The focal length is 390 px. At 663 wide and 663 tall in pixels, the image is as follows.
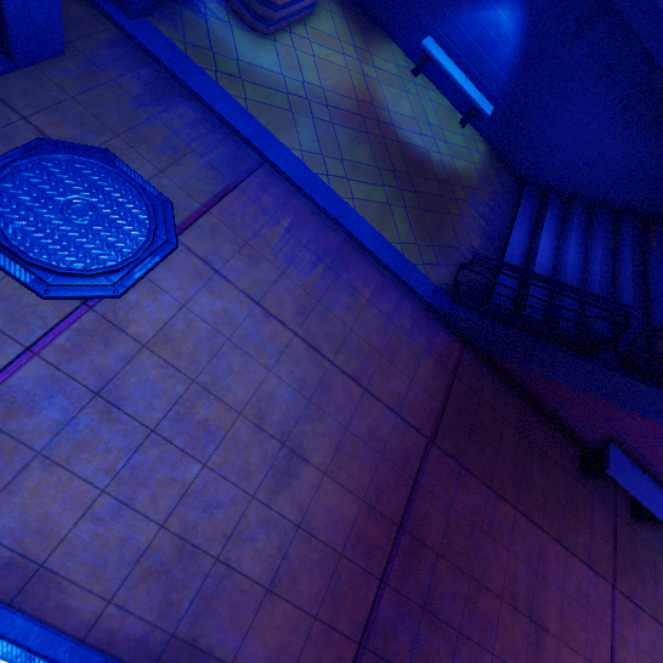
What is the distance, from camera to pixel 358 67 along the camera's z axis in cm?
870

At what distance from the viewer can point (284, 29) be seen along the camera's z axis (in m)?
7.83

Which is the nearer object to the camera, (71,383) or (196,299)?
(71,383)

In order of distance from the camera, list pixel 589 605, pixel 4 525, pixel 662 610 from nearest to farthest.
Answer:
pixel 4 525, pixel 589 605, pixel 662 610

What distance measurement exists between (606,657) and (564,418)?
4.02 metres

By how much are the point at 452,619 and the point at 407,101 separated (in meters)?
10.4

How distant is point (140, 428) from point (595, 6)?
37.9 feet

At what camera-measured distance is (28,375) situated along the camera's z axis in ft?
13.7

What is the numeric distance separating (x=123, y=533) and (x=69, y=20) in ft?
22.7

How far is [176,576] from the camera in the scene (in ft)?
13.9

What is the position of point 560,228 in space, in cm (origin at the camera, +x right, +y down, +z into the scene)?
(618, -277, 998)

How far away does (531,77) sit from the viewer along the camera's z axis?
9.05m

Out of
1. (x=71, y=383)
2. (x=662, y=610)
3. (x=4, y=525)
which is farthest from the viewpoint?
(x=662, y=610)

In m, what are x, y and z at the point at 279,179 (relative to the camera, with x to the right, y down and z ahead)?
(-0.86, -2.62, 6.61)

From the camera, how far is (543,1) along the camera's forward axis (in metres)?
7.98

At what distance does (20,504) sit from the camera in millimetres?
3846

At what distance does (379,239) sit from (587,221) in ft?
22.8

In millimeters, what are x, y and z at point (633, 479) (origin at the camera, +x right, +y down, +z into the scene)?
(6070, 2947, 7571)

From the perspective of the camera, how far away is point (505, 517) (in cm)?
661

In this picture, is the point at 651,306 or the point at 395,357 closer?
the point at 395,357

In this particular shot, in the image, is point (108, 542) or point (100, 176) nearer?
point (108, 542)

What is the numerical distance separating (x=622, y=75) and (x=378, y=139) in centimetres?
588

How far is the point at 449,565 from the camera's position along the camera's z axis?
580 centimetres
